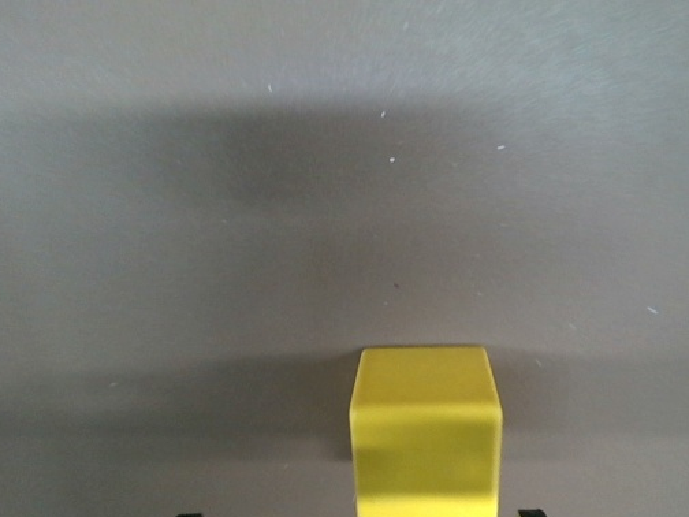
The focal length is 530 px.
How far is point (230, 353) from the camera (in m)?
0.23
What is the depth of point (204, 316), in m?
0.22
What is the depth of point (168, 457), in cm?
25.1
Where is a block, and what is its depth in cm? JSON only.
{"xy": [425, 402], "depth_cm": 17.8}
